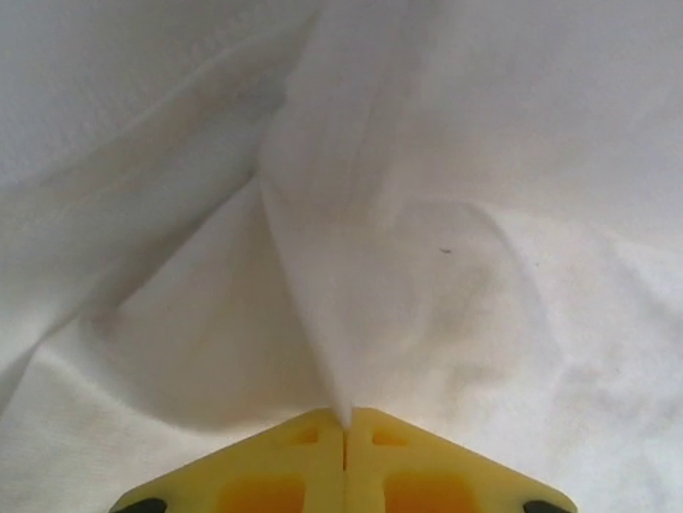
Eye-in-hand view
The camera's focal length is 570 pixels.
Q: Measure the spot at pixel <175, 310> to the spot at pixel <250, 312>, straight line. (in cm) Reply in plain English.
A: The spot at pixel <175, 310> and the spot at pixel <250, 312> are 1.2 cm apart.
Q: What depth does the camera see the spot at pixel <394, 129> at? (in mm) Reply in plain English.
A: The spot at pixel <394, 129> is at a depth of 87 mm.
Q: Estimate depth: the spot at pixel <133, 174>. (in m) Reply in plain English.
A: In camera coordinates, the spot at pixel <133, 174> has a depth of 0.085 m.
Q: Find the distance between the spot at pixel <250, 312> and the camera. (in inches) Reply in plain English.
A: The depth of the spot at pixel <250, 312> is 3.8 in.
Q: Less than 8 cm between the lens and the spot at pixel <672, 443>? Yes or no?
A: no
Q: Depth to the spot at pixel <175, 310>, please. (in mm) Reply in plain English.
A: From the lens, the spot at pixel <175, 310> is about 95 mm away.
